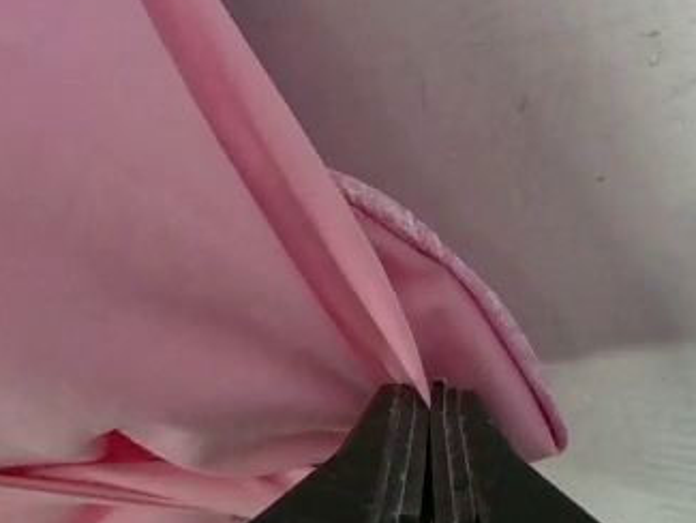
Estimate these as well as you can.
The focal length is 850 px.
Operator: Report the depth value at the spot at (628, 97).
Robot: 17 cm
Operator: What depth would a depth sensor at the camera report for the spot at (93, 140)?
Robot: 14 cm
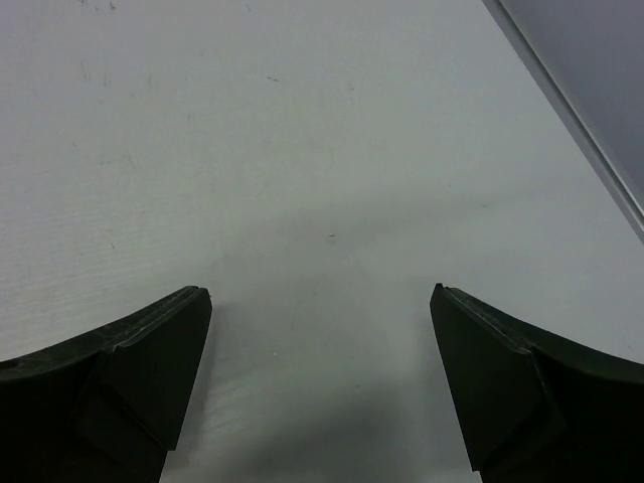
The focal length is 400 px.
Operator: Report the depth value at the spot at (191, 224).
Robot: 18 cm
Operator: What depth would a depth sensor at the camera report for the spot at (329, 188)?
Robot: 20 cm
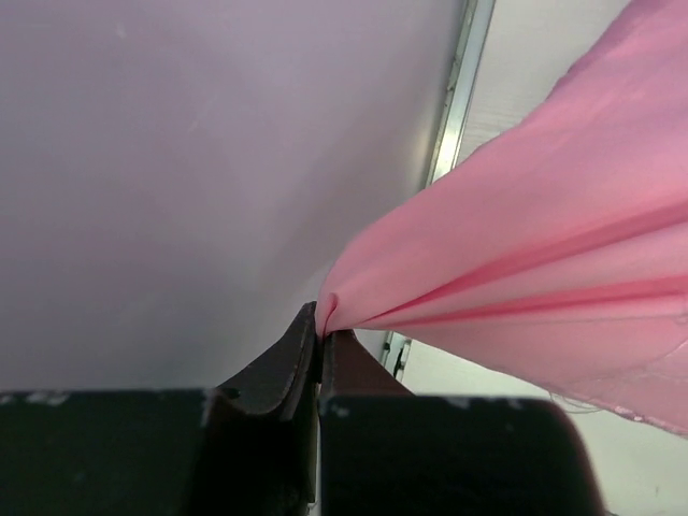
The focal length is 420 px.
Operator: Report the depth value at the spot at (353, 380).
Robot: 8 cm
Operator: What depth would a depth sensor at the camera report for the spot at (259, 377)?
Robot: 8 cm
